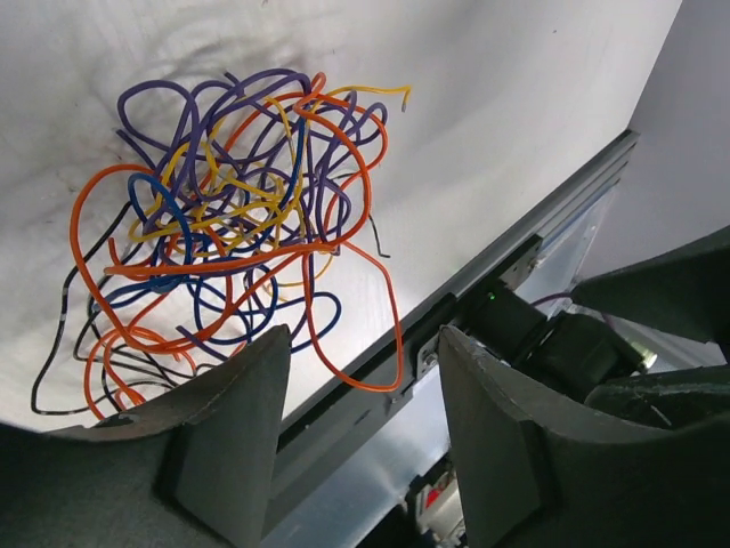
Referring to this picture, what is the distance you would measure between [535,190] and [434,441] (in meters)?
0.486

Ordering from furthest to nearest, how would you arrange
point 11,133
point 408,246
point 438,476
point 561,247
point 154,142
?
point 438,476 → point 561,247 → point 408,246 → point 154,142 → point 11,133

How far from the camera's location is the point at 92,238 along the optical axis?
14.9 centimetres

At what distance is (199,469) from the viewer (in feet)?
0.220

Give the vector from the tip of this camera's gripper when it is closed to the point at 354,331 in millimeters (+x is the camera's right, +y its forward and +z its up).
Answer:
(-8, 173, -19)

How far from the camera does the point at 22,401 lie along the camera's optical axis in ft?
0.543

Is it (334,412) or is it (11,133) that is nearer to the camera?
(11,133)

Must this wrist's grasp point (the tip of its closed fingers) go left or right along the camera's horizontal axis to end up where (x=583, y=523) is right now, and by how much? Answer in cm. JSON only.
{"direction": "right", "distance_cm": 2.8}

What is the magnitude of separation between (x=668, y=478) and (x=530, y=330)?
0.404m

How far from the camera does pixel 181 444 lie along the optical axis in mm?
61

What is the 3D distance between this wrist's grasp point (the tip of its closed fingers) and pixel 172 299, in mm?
91

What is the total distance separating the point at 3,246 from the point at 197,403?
9.8 centimetres

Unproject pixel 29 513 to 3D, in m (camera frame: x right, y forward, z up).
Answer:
(-0.030, 0.039, -0.020)

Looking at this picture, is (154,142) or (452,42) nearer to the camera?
(154,142)

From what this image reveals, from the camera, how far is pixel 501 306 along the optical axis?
438 millimetres

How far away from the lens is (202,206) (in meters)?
0.155

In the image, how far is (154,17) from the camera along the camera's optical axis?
12.5 cm

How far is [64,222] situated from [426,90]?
0.556 ft

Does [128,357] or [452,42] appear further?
[452,42]

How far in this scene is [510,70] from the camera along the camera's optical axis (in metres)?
0.268

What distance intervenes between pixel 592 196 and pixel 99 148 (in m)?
0.569

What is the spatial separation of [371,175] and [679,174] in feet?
1.648

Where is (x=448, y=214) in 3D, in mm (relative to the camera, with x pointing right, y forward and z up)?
(58, 319, 48)

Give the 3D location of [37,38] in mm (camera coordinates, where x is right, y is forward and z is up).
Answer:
(-82, 110, 60)

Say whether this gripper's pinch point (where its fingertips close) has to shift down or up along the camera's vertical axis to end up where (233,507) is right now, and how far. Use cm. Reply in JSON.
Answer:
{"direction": "down", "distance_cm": 2.5}

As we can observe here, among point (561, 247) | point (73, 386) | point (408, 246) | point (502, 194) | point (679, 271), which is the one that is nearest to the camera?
point (73, 386)

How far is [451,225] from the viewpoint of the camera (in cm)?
33.4
